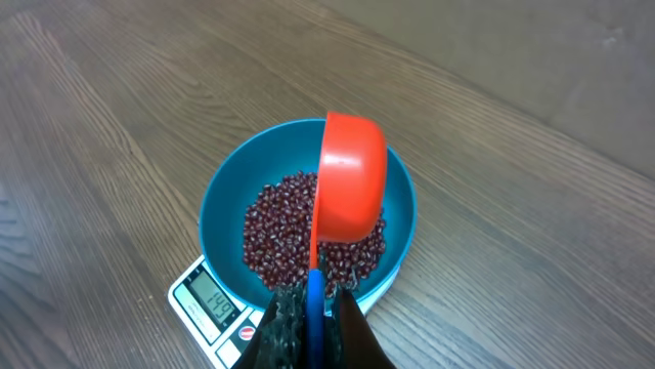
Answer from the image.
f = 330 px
What's the z-distance of the spot at [608, 180] from the camera? Give it in inches.
Answer: 13.9
Is the spot at [544, 110] less than 30 in out from the lens? Yes or no?
Answer: yes
What is the depth value of the spot at [144, 162]? Give it in inches.
Answer: 16.9
Estimate the camera's range to the spot at [212, 285]. Give it in inches.
Answer: 12.5
